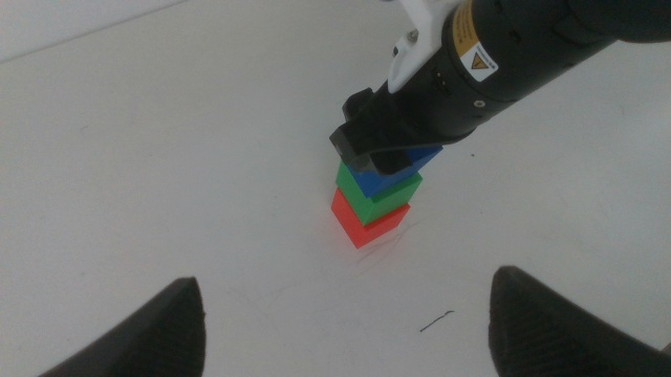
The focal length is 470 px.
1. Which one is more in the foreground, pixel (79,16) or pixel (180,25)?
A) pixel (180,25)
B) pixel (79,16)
B) pixel (79,16)
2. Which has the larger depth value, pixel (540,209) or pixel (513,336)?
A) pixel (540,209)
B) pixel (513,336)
A) pixel (540,209)
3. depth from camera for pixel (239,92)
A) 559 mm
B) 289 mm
A) 559 mm
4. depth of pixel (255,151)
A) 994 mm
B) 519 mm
B) 519 mm
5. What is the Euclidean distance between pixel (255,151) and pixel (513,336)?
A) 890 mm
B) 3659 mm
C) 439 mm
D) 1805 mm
C) 439 mm
